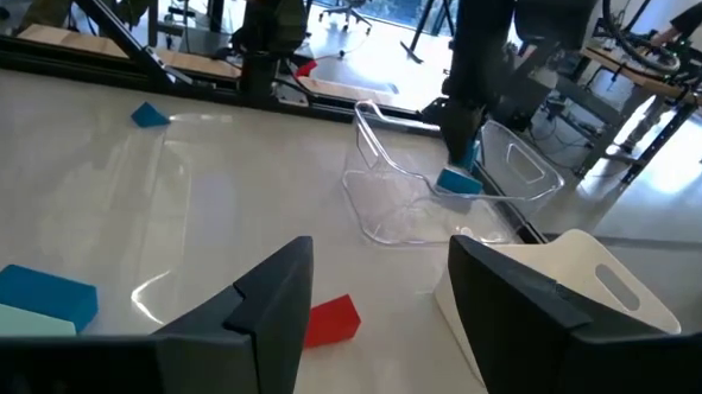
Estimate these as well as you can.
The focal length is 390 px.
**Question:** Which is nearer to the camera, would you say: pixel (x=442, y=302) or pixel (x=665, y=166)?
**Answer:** Pixel (x=442, y=302)

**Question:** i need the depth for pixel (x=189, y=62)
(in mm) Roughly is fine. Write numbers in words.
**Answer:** Six hundred sixty-three millimetres

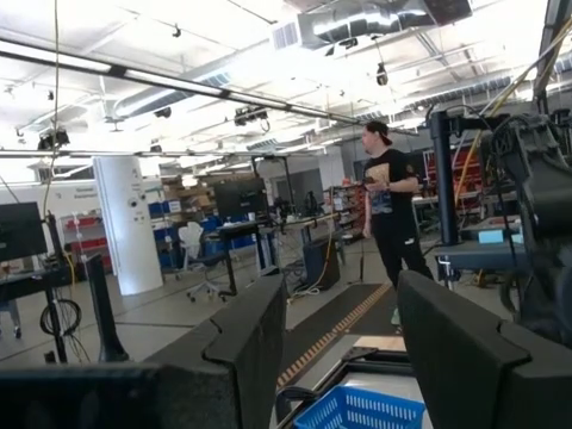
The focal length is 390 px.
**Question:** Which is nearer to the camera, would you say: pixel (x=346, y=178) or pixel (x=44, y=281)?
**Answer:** Pixel (x=44, y=281)

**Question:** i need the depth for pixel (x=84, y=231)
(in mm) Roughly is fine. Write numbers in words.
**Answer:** Five thousand one hundred four millimetres

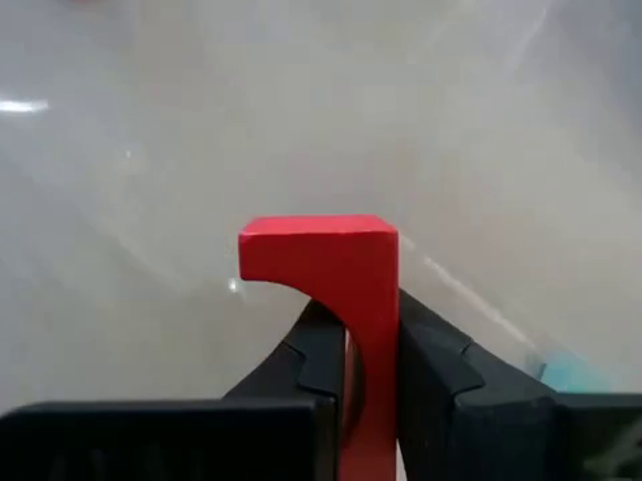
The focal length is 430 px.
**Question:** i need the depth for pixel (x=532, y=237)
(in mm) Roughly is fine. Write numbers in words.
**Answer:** One hundred sixty-six millimetres

